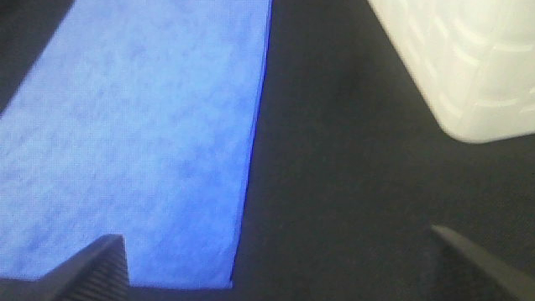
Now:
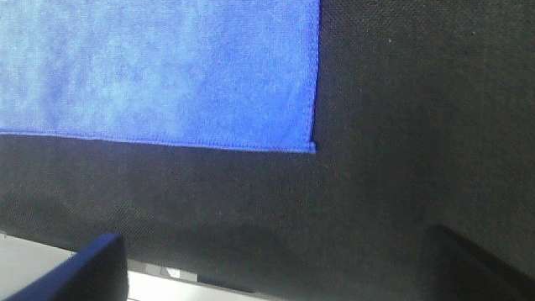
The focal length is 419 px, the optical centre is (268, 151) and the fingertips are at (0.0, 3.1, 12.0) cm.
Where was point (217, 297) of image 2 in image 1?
out of view
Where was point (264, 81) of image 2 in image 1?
[203, 244]
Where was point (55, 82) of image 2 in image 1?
[35, 239]
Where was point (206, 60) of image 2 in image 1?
[165, 230]
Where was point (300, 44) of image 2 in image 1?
[229, 224]
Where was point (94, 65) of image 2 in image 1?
[75, 230]
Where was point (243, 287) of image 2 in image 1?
out of view
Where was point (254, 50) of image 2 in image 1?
[199, 225]
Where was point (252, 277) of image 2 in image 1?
out of view
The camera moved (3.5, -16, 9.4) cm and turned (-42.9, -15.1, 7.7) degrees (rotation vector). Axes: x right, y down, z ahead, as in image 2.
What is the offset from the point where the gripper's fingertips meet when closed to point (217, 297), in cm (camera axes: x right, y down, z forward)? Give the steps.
In image 1: out of view, so can't triangulate
Estimated depth: about 27.9 cm
Right of the camera = (x - centre x) * depth / focal length = (217 - 268) * 27.9 / 419 = -3.4 cm
Down from the camera = (y - centre y) * depth / focal length = (297 - 151) * 27.9 / 419 = 9.7 cm
Offset = (right, down, depth) - fingertips = (-3.4, 9.7, 27.9) - (0.0, 3.1, 12.0) = (-3.4, 6.6, 15.9) cm
Is that point where the fingertips would close? no
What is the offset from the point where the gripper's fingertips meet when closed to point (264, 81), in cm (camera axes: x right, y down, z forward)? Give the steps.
In image 1: (203, 244)
Lens distortion: small
With the camera's turn undone = (203, 244) rotated by (42.9, 15.1, -7.7) degrees = (309, -95)
Parallax in y = -95 - 81 = -176 px
Pixels from centre = -95 - 151 = -246 px
Depth = (focal length * move down - pixels from centre * move ahead) / parallax = (419 * (-16) - (-246) * 9.4) / (-176) = (-6704 - (-2312.4)) / (-176) = -4391.6 / (-176) = 25.0 cm
Right of the camera = (x - centre x) * depth / focal length = (264 - 268) * 25.0 / 419 = -0.2 cm
Down from the camera = (y - centre y) * depth / focal length = (81 - 151) * 25.0 / 419 = -4.2 cm
Offset = (right, down, depth) - fingertips = (-0.2, -4.2, 25.0) - (0.0, 3.1, 12.0) = (-0.2, -7.3, 13.0) cm
Is that point where the fingertips would close? no
